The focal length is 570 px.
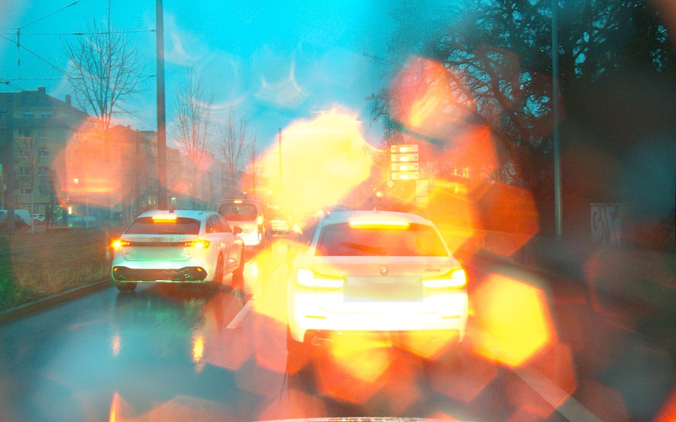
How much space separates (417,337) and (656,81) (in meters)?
6.38

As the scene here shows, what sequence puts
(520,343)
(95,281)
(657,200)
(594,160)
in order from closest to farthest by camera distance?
1. (520,343)
2. (657,200)
3. (95,281)
4. (594,160)

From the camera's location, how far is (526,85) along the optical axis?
15.3m

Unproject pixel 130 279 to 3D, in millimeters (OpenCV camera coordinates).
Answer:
(-3516, 1133, 9360)

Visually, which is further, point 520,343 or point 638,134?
point 638,134

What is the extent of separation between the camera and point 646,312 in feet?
27.3

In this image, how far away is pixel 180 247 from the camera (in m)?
9.60

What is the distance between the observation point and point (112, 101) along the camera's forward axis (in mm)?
15041

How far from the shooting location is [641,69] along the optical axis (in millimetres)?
9060

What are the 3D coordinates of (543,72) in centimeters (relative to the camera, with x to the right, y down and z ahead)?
(528, -341, 1503)

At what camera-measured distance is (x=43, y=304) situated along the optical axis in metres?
8.49

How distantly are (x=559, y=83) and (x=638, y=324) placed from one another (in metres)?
9.27

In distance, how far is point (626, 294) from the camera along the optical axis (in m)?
9.13

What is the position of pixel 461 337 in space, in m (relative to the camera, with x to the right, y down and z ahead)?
(1.06, 1.12, 5.12)

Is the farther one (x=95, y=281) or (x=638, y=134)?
(x=95, y=281)

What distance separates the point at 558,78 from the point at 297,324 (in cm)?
1287

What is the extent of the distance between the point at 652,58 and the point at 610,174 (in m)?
5.96

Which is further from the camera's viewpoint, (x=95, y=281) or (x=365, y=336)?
(x=95, y=281)

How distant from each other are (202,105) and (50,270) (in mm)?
13615

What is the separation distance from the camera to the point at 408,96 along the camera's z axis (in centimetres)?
3067

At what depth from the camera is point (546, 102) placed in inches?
646

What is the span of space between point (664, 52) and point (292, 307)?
22.7 feet

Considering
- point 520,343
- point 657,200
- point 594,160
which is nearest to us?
point 520,343
